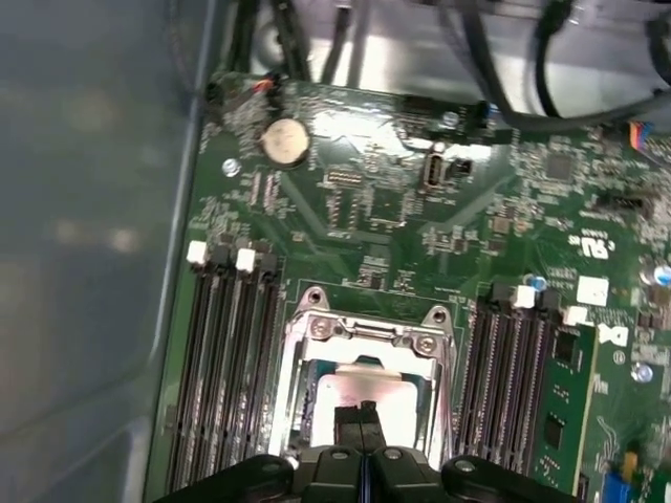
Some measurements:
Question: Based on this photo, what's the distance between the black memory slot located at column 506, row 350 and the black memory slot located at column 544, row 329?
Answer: approximately 18 mm

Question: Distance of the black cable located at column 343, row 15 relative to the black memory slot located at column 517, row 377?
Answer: approximately 189 mm

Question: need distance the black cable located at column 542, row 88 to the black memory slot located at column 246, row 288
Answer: approximately 163 mm

